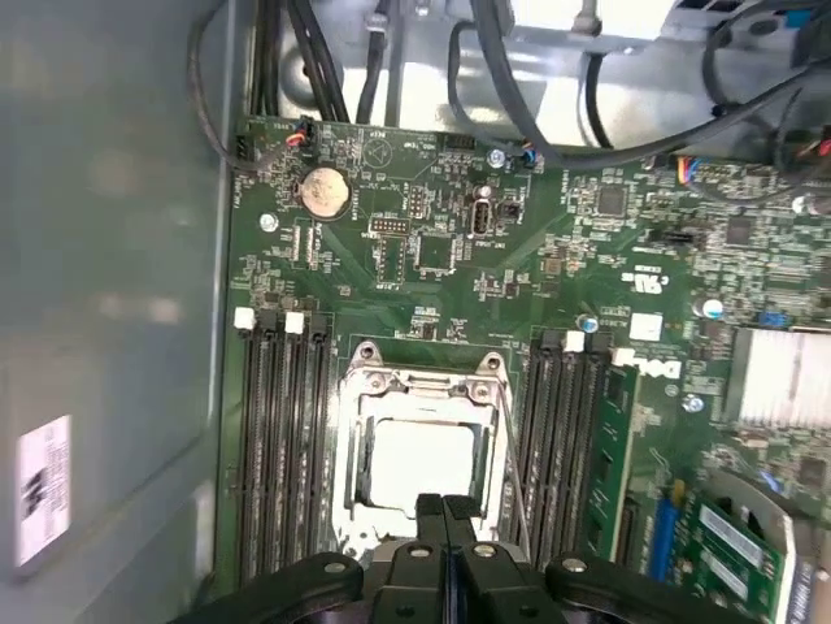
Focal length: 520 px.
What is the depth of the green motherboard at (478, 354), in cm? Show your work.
Actual span ~ 23.0 cm
Opposite edges: (225, 354), (732, 354)
Apparent span = 732 - 225 = 507 px
Distance = focal length * actual span / apparent span = 520 * 23.0 / 507 = 23.6 cm
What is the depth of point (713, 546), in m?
0.201
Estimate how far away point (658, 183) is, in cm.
22.5
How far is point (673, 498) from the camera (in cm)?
23.2
